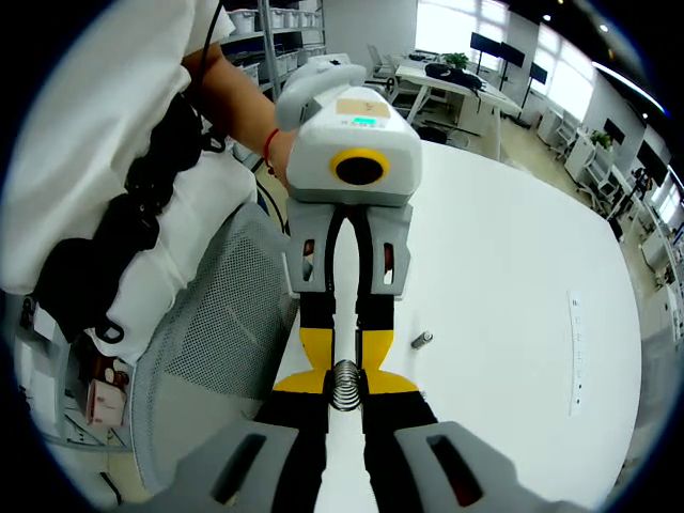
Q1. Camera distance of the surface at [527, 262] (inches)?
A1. 15.0 in

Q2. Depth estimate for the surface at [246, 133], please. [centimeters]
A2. 19.8 cm

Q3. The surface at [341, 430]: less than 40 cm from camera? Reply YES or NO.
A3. YES

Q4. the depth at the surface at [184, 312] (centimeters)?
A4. 22.3 cm

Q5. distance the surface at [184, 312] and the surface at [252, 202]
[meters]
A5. 0.174 m

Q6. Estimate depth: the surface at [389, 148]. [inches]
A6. 3.6 in

